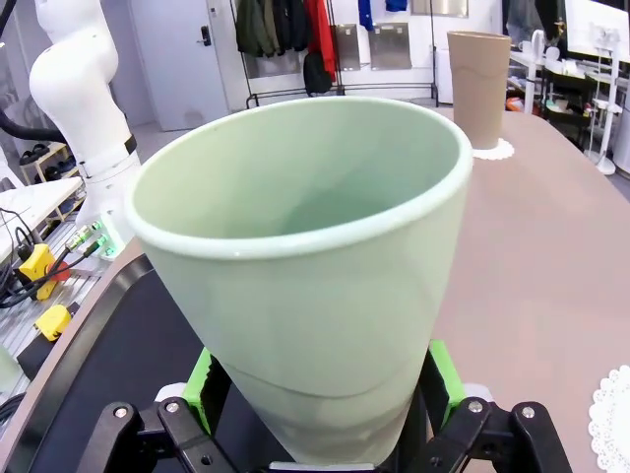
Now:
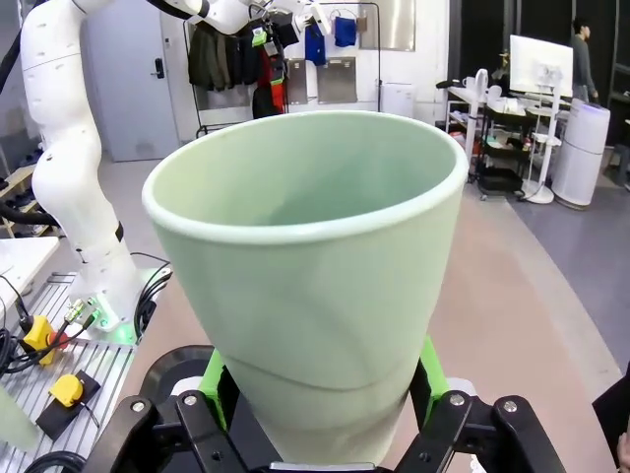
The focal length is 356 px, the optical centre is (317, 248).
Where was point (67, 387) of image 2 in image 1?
[53, 318]
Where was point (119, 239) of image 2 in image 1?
[129, 151]
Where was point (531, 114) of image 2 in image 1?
[590, 79]
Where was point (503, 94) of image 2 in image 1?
[561, 56]
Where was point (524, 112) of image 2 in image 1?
[583, 76]
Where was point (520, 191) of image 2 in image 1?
hidden
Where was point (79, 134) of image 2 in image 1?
[89, 36]
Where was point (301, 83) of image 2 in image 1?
[353, 49]
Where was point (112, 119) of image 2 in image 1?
[159, 89]
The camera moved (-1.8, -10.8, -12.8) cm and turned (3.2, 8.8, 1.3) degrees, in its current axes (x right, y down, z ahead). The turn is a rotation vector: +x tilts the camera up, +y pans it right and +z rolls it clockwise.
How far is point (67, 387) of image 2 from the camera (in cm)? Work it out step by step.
In image 1: (53, 318)
Lens distortion: too large to triangulate
Estimated depth ≈ 48.9 cm
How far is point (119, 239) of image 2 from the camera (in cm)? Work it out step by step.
In image 1: (129, 151)
Lens distortion: too large to triangulate
Estimated depth ≈ 61.5 cm
